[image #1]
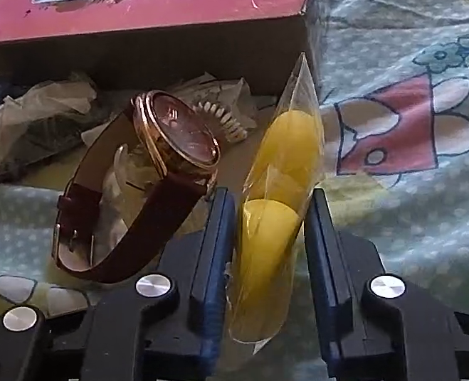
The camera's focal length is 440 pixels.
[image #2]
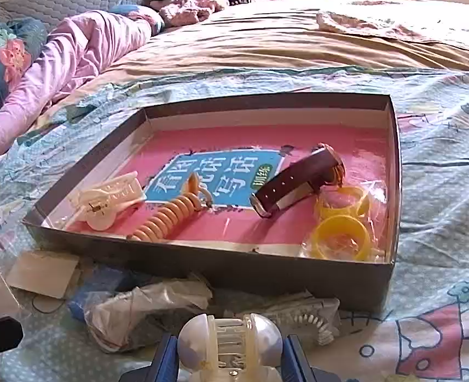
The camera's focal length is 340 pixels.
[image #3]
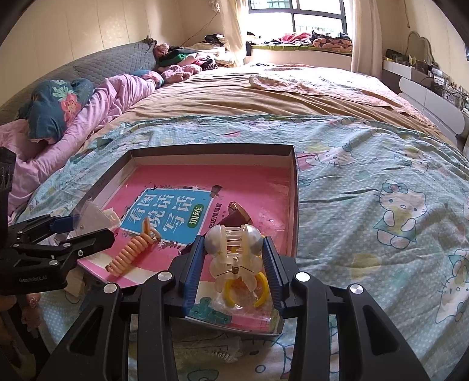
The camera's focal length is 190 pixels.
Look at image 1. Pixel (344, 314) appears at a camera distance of 3 inches.
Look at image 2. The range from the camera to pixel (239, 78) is 22 inches.
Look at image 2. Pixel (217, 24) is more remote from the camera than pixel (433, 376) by 45 inches.
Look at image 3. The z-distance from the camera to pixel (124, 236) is 8 inches.
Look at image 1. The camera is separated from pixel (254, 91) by 7 inches.
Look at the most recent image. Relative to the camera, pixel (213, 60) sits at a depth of 70 inches.
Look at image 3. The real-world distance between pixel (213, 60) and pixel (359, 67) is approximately 74 inches.
